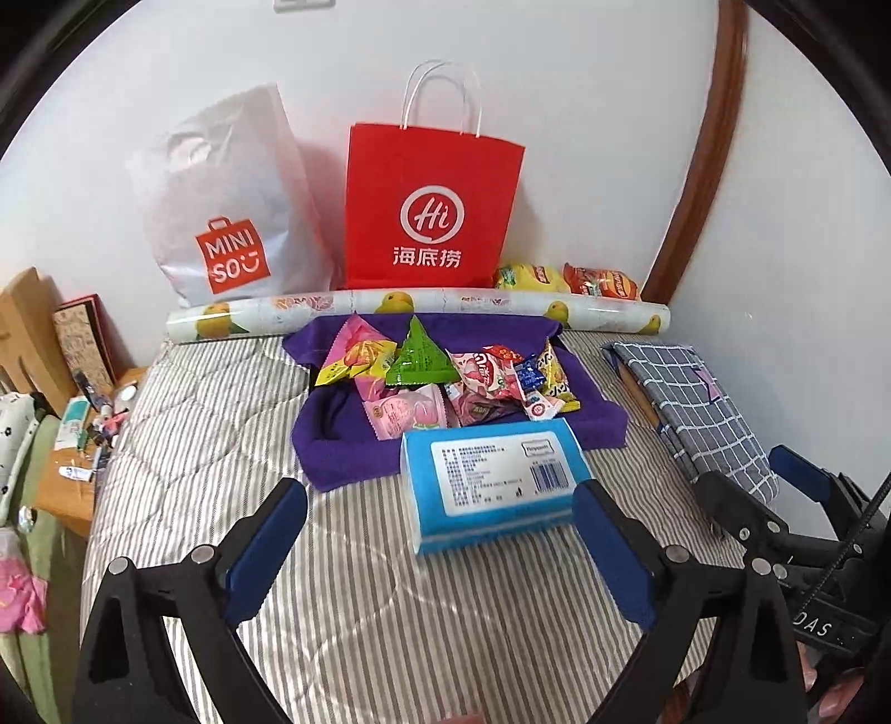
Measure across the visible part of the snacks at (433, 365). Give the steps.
True span ≈ 6.8 cm
Endpoints: (398, 349), (459, 378)
Apparent span = √((459 − 398)² + (378 − 349)²) = 68 px
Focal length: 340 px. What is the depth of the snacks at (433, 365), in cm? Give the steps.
Distance from the camera = focal length × true span / apparent span = 340 × 6.8 / 68 = 34.0 cm
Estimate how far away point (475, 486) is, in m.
0.25
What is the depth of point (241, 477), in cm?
28.3
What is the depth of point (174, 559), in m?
0.21
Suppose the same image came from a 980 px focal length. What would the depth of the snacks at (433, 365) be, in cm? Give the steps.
Distance from the camera = focal length × true span / apparent span = 980 × 6.8 / 68 = 98.0 cm
